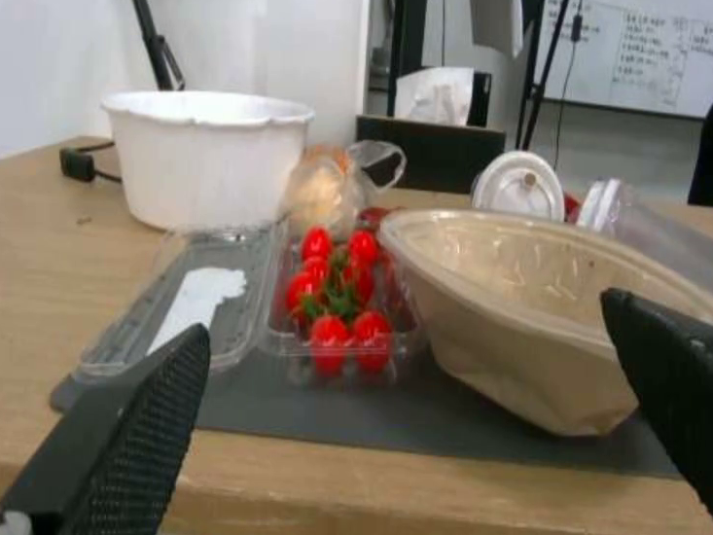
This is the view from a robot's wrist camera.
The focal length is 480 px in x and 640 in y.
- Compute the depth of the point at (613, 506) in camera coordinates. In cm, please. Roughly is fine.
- About 23 centimeters.
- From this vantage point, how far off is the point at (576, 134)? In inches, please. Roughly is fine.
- About 113 inches.
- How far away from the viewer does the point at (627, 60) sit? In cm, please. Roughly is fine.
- About 248 centimeters.
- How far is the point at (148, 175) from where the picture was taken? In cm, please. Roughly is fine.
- About 47 centimeters.
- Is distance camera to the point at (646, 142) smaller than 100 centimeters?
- No.
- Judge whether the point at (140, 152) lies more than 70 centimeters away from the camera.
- No.
